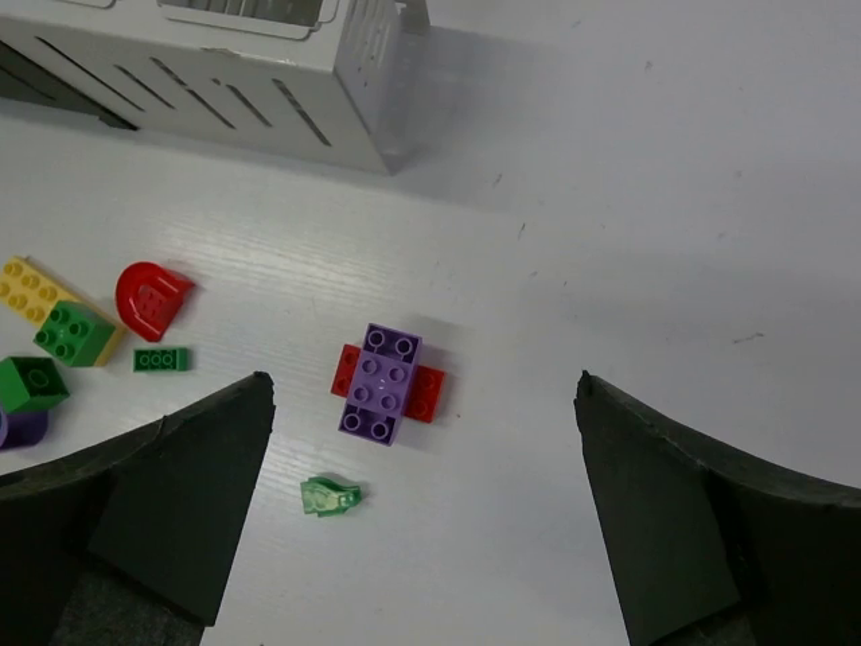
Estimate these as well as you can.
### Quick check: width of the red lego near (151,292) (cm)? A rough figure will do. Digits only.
4

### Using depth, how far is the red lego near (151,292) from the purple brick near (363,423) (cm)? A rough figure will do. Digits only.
17

